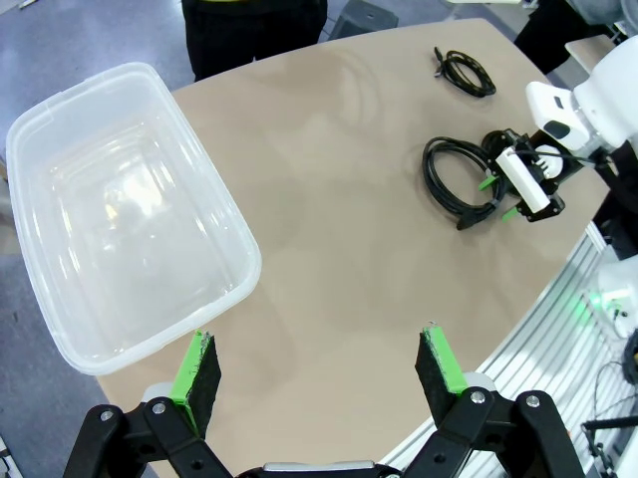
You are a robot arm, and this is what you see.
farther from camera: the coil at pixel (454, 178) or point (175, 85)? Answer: Point (175, 85).
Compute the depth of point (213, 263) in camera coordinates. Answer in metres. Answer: 0.421 metres.
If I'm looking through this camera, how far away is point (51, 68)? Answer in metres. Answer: 1.464 metres.
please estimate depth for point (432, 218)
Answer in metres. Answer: 0.521 metres.
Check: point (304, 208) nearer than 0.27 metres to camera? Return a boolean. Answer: False
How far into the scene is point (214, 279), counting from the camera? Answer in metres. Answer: 0.414 metres.
